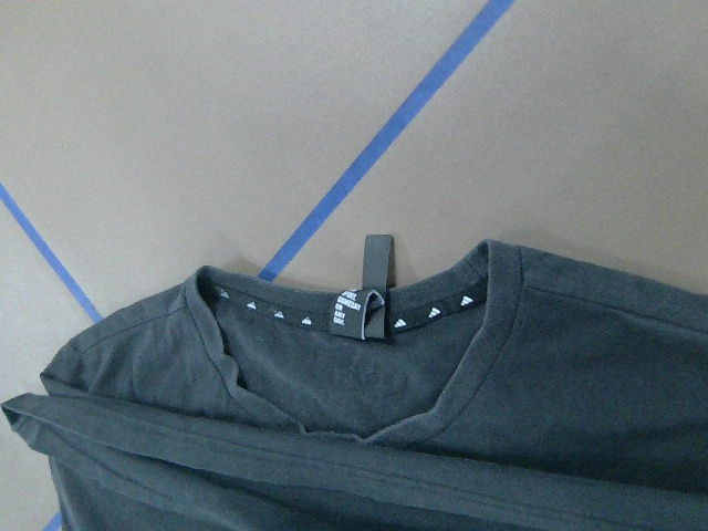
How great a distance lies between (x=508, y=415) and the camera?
26.3cm

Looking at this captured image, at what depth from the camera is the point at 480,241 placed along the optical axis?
262 millimetres

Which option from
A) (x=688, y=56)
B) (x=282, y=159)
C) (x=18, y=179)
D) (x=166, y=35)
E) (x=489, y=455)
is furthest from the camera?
(x=18, y=179)

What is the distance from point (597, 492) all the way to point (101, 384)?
32.6cm

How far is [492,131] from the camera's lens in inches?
10.11

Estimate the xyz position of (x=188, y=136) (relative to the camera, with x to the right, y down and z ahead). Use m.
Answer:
(-0.107, -0.082, 0.329)

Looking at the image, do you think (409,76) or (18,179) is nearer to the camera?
(409,76)

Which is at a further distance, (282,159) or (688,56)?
(282,159)

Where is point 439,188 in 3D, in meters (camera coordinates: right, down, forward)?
(0.044, -0.040, 0.269)

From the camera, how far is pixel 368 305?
28.0 cm

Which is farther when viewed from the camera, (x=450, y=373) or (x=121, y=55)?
(x=121, y=55)

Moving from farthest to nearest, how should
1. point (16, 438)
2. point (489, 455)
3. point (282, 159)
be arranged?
point (16, 438), point (282, 159), point (489, 455)

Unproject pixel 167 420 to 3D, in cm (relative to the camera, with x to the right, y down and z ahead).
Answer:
(-12.5, 10.4, 33.9)

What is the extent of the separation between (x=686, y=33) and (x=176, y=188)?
29.0cm

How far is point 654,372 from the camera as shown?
0.774 feet

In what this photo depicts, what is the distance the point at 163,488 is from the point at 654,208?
1.091 ft

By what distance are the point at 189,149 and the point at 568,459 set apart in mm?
283

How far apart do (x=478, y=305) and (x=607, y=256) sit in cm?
6.6

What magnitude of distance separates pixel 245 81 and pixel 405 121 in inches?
4.16

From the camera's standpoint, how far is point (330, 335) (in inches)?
11.75

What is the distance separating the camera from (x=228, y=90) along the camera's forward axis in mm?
314

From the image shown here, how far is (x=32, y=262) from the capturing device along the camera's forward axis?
0.397 meters

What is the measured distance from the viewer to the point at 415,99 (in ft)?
0.885
